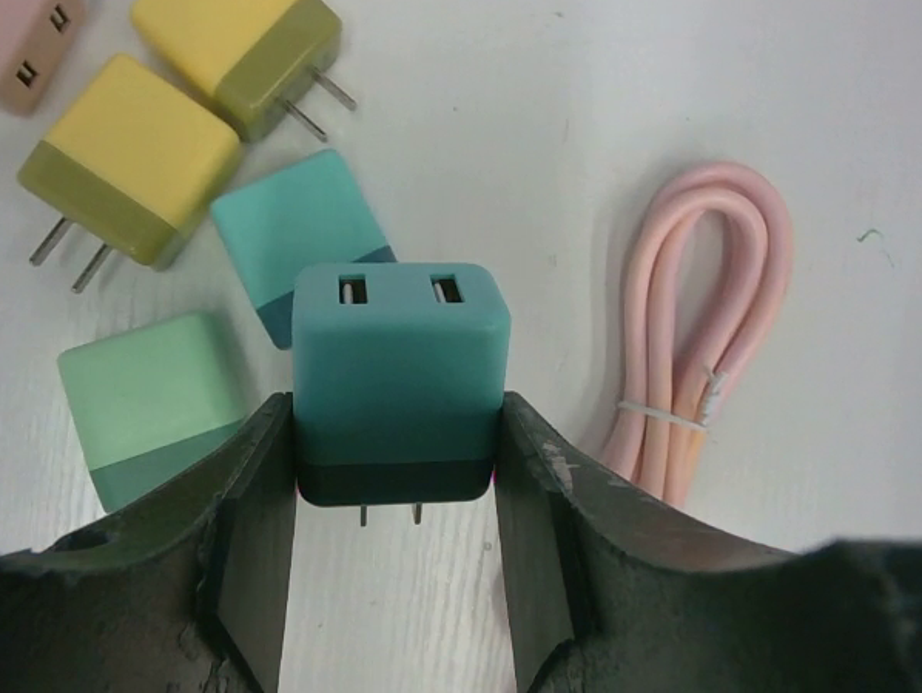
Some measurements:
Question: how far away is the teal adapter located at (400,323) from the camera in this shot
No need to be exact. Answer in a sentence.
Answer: Seen from the camera, the teal adapter located at (400,323) lies at a depth of 12 cm.

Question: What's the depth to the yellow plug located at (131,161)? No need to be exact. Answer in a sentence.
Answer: The distance between the lens and the yellow plug located at (131,161) is 17 cm.

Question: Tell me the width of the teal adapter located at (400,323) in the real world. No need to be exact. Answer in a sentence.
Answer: The teal adapter located at (400,323) has a width of 4 cm.

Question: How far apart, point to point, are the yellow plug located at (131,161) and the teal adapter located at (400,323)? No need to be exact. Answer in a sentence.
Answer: The segment joining the yellow plug located at (131,161) and the teal adapter located at (400,323) has a length of 10 cm.

